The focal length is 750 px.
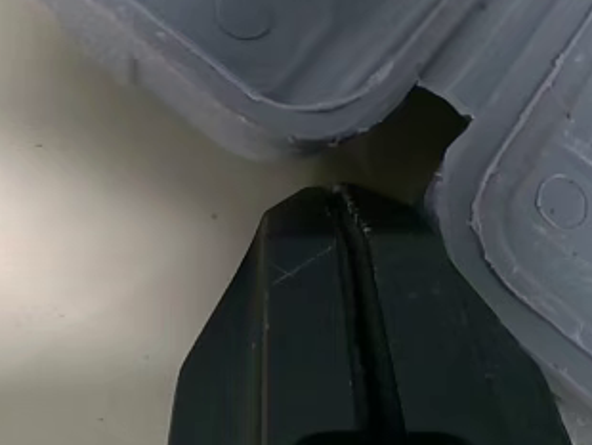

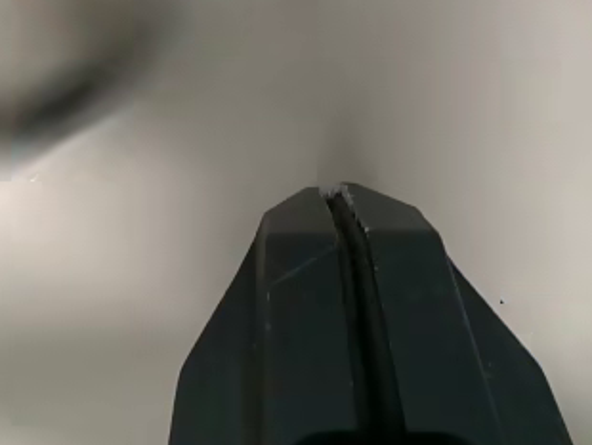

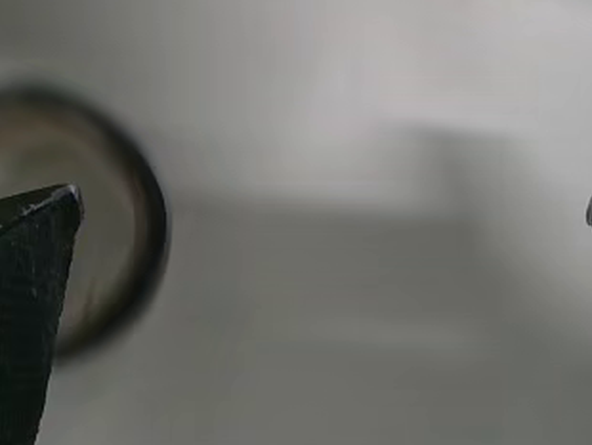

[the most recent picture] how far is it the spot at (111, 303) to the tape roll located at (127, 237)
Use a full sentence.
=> The vector from the spot at (111, 303) to the tape roll located at (127, 237) has a length of 1.0 cm.
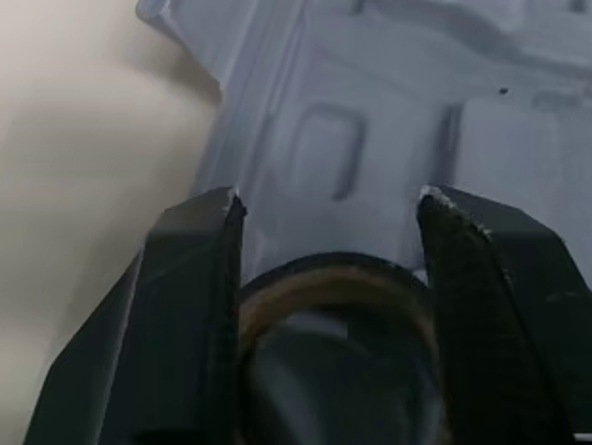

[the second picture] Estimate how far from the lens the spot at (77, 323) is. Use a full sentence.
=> The range from the camera to the spot at (77, 323) is 9.4 cm.
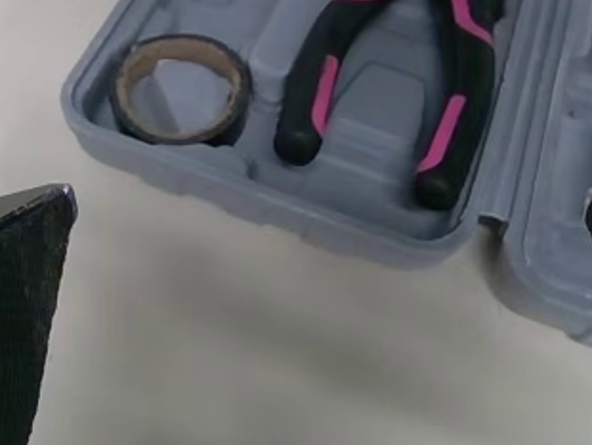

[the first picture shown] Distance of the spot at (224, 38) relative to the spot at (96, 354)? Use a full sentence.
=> As the crow flies, the spot at (96, 354) to the spot at (224, 38) is 4.2 cm.
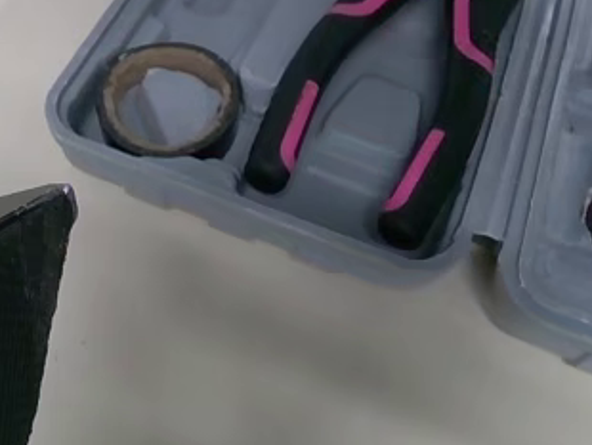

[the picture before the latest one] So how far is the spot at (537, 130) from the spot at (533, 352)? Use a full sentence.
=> The real-world distance between the spot at (537, 130) and the spot at (533, 352) is approximately 6.4 cm.
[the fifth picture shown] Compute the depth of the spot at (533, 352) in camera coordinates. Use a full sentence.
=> The range from the camera to the spot at (533, 352) is 20.2 cm.
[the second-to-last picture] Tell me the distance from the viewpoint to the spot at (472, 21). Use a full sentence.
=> The scene depth at the spot at (472, 21) is 22.5 cm.
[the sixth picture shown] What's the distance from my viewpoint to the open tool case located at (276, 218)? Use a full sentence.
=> In camera coordinates, the open tool case located at (276, 218) has a depth of 19.3 cm.
